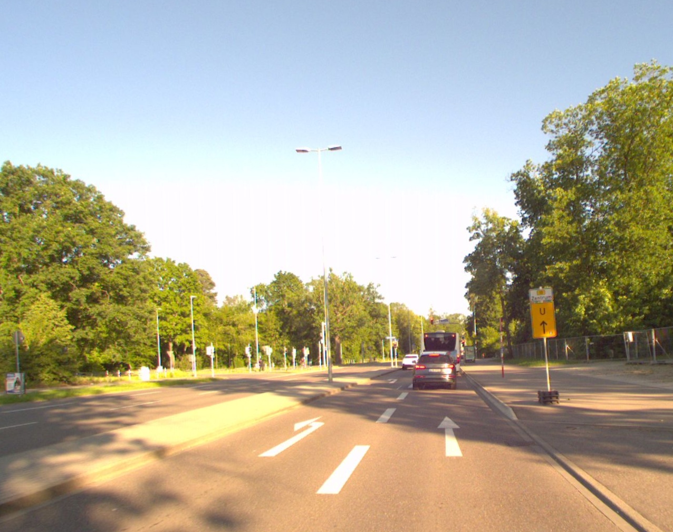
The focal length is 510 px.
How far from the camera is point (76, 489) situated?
6247mm

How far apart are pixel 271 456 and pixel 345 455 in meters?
1.12

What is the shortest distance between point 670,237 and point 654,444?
35.5 meters

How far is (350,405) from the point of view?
15.1 m

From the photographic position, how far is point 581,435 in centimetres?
805

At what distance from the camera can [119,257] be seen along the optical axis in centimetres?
5256

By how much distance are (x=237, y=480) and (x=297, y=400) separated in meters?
9.64

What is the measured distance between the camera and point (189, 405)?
57.3ft

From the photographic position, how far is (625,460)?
591 centimetres

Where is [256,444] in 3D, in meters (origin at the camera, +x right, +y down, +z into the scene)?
(-1.34, 3.05, 8.85)

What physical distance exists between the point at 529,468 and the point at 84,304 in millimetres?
53602

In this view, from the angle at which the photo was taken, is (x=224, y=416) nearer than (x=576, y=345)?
Yes

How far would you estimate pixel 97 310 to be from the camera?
172ft

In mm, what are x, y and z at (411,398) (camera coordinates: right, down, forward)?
(2619, 4459, 16916)

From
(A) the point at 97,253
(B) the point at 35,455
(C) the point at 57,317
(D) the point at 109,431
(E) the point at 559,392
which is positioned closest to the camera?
(B) the point at 35,455

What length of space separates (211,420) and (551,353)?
41.8 meters

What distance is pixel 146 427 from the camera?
10901 millimetres

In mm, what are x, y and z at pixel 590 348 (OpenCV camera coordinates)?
(20272, 6258, 37418)

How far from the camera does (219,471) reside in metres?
6.81

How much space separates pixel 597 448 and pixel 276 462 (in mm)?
4839

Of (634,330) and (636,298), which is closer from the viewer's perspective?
(634,330)

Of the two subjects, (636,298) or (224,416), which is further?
(636,298)

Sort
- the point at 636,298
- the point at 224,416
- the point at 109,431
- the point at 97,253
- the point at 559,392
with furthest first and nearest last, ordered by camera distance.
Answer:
the point at 97,253 > the point at 636,298 > the point at 559,392 > the point at 224,416 > the point at 109,431
